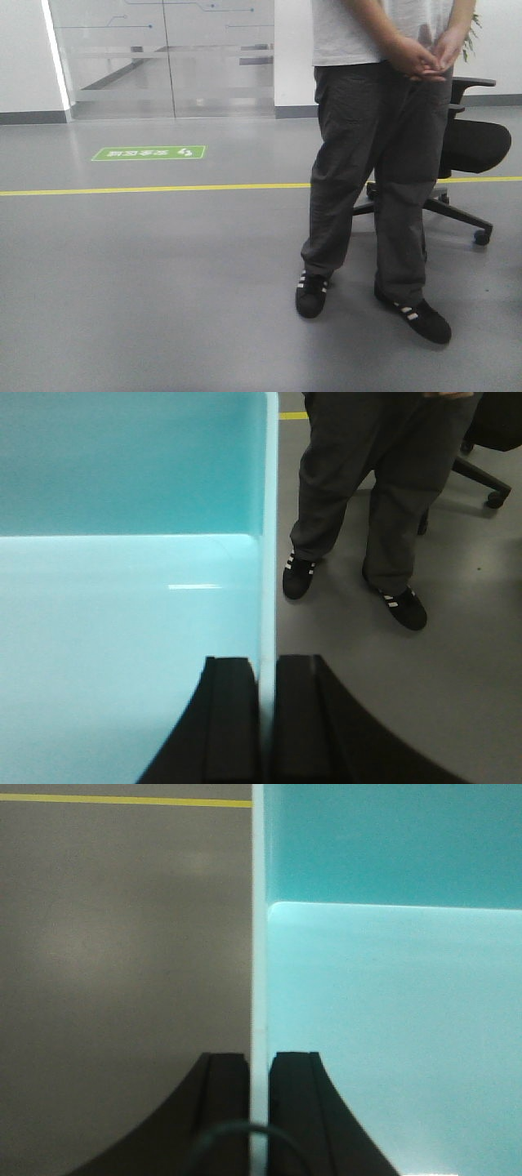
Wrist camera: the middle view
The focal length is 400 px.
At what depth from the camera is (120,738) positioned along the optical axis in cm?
18.2

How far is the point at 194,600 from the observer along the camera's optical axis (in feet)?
0.73

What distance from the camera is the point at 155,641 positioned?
0.20 meters

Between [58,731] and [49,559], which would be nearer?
[58,731]

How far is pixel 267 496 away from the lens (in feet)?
0.44

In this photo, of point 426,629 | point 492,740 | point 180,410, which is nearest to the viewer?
point 180,410

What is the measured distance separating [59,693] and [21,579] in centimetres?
7.9

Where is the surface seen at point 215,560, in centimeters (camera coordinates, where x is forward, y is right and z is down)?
(24.4, -2.6, -0.9)

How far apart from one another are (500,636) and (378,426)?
857mm

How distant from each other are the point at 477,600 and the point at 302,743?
1497mm

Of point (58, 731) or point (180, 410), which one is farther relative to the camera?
point (180, 410)

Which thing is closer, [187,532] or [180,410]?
[180,410]

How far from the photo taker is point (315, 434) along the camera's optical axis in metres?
0.89

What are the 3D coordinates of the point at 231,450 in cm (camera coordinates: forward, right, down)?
(22.1, -1.5, -6.8)

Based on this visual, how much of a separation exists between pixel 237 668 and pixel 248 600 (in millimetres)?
133

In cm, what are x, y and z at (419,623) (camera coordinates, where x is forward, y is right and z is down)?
(130.8, 51.7, 15.4)

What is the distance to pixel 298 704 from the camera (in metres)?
0.09

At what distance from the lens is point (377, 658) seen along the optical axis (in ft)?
4.13

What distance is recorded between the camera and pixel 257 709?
0.297ft

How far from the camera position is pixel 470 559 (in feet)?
4.91

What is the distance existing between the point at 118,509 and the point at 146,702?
0.11 metres

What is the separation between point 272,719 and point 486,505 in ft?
6.05

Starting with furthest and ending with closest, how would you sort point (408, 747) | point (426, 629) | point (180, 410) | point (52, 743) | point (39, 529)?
1. point (426, 629)
2. point (39, 529)
3. point (180, 410)
4. point (52, 743)
5. point (408, 747)
